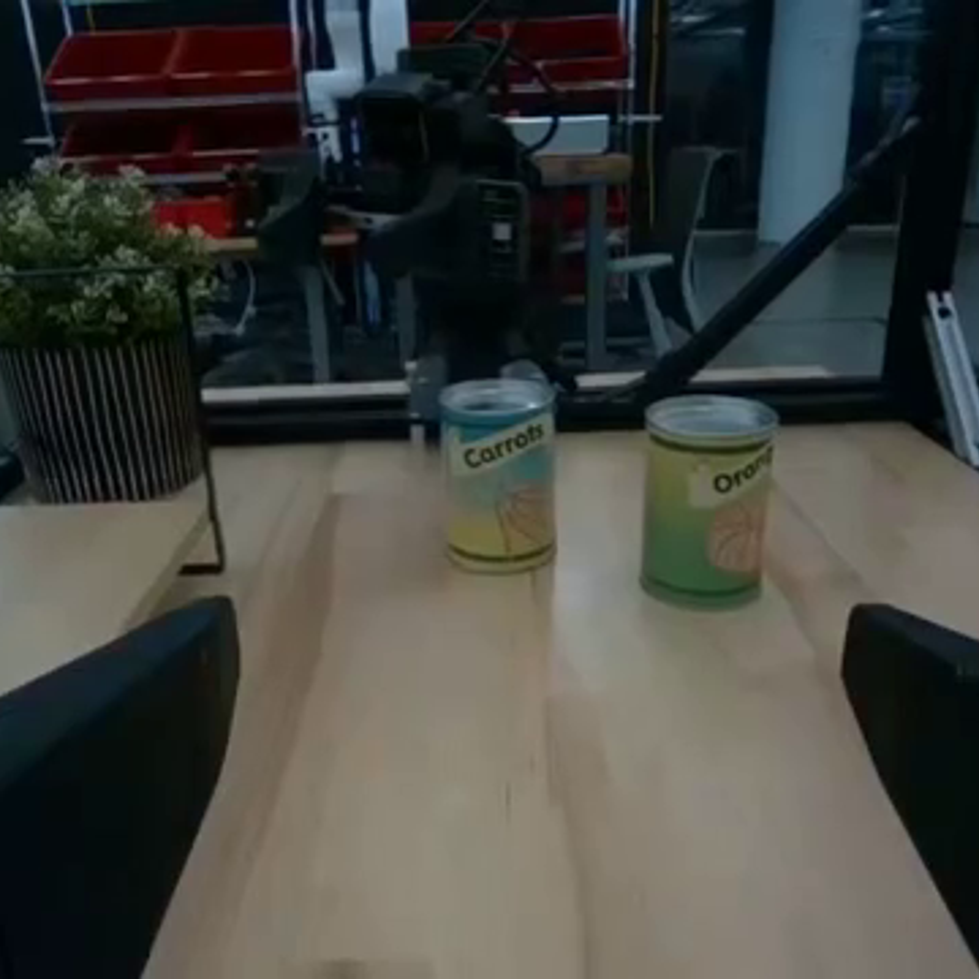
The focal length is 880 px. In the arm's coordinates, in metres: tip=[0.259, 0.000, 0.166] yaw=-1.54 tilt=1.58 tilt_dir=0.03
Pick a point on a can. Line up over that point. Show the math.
Can: pixel (708, 466)
Where the gripper would land: below the picture
Gap right in the picture ~ 0.101 m
Gap up in the picture ~ 0.325 m
Picture right, in the arm's axes = (cos(yaw), sin(yaw)) = (cos(-1.54), sin(-1.54)) = (0.031, -1.000)
Picture up, in the arm's axes = (-sin(yaw), cos(yaw)) = (1.000, 0.031)
Move = gap right * picture right + gap up * picture up = 0.101 * (0.031, -1.000) + 0.325 * (1.000, 0.031) = (0.328, -0.091) m
New position = tip + move = (0.259, 0.000) + (0.328, -0.091) = (0.587, -0.091) m
Length of the move = sqrt(0.328**2 + (-0.091)**2) = 0.340 m
Lined up to begin with (within 0.02 m)? 0.340 >= 0.02, so no
